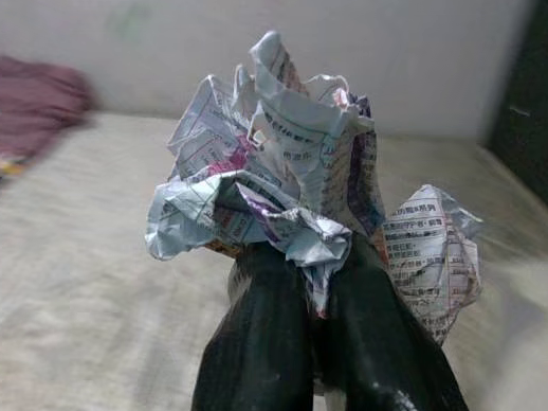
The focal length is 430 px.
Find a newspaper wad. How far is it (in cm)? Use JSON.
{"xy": [274, 148], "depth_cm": 8.4}
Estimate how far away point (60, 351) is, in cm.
58.0
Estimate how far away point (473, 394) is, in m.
0.565
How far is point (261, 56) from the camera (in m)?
0.077
